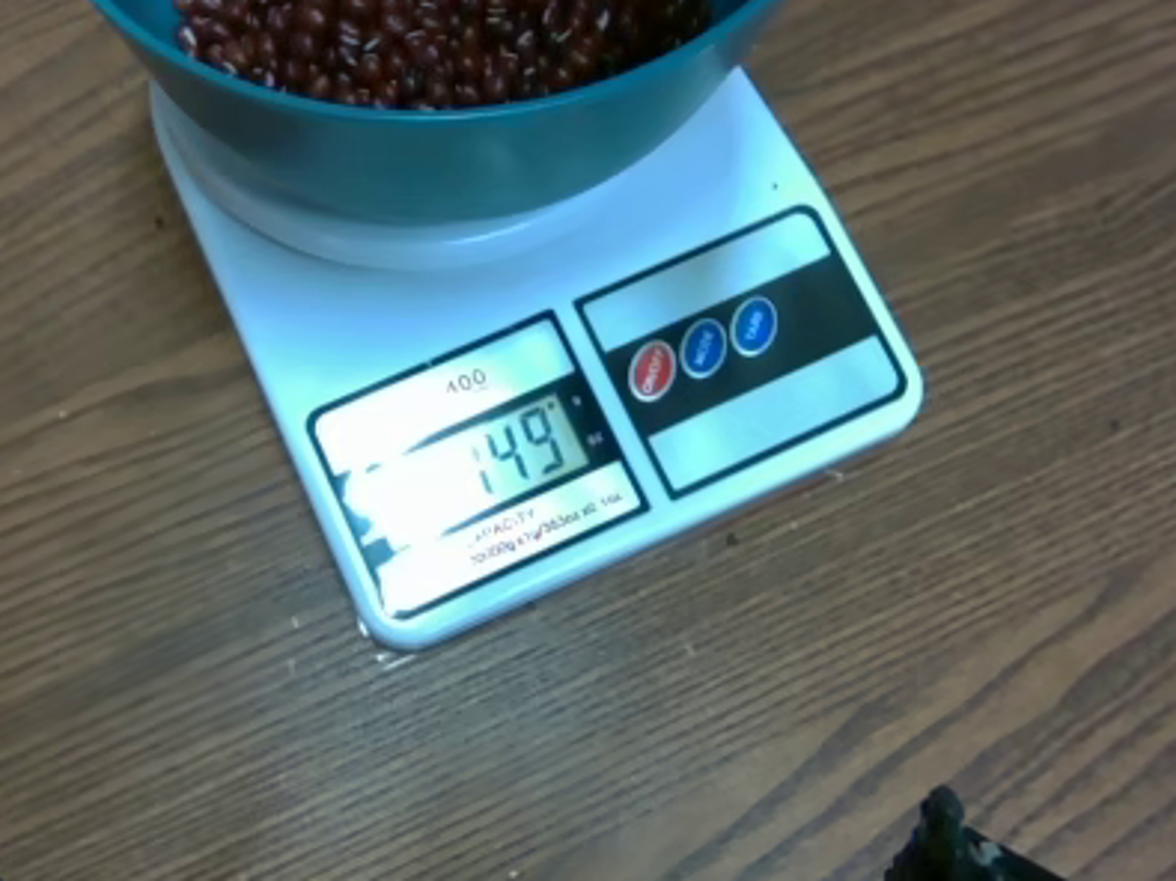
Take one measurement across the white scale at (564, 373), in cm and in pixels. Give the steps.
Actual size ~ 15.1 cm
Opposite edges: (259, 383), (796, 154)
Apparent size = sqrt((796 - 259)**2 + (383 - 154)**2) = 584 px
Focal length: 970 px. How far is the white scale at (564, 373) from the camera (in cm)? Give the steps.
Depth = focal length * actual size / apparent size = 970 * 15.1 / 584 = 25.1 cm
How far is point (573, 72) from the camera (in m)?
0.218
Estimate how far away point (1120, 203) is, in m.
0.268
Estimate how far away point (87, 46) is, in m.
0.294
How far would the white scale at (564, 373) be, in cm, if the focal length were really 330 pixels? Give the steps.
Depth = focal length * actual size / apparent size = 330 * 15.1 / 584 = 8.5 cm
